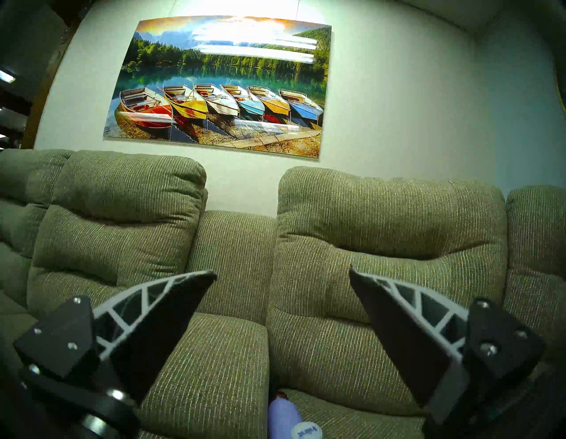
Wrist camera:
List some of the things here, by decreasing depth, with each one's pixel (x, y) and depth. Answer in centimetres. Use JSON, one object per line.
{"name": "boat landscape picture", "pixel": [255, 83], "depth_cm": 106.9}
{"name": "green fabric couch", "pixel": [282, 311], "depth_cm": 60.2}

